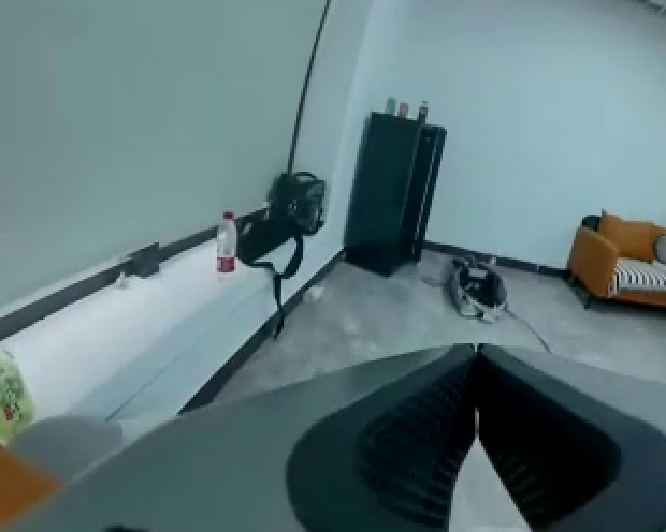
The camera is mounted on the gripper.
viewer distance to the point at (215, 333) - 1.22 meters
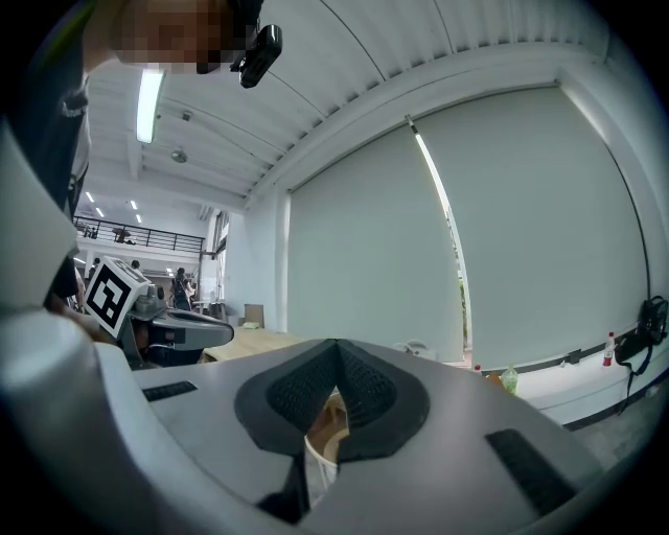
viewer distance to the point at (277, 336) - 1.32 meters
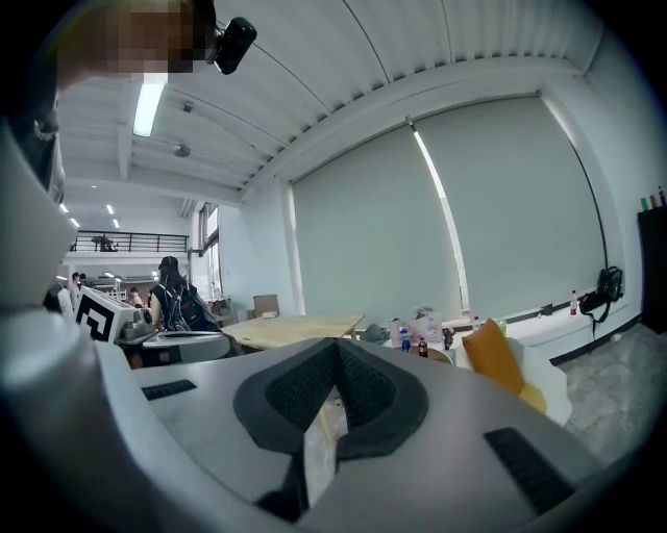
viewer distance to the point at (208, 185) - 2.06 meters
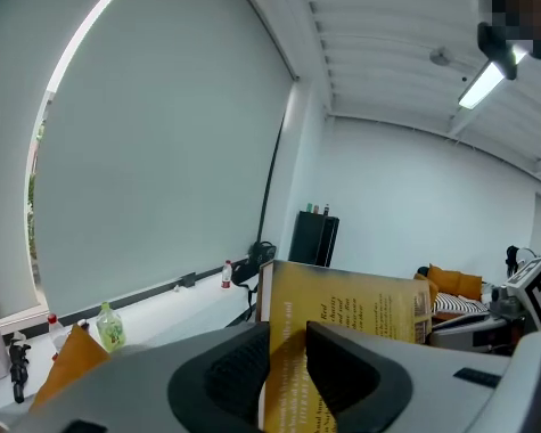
viewer distance to the point at (137, 288) - 0.73 meters
